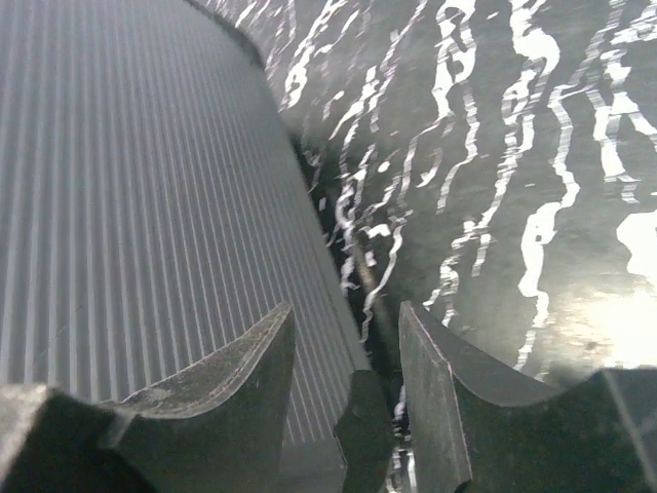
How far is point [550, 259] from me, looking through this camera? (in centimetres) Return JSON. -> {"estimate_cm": 22.9}
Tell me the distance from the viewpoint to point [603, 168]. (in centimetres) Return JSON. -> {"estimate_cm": 22.3}
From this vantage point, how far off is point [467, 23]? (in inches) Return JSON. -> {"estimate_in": 12.0}
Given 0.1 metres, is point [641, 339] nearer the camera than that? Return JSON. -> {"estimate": false}
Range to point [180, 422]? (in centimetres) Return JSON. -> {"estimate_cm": 5.1}
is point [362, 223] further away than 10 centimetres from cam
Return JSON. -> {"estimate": true}
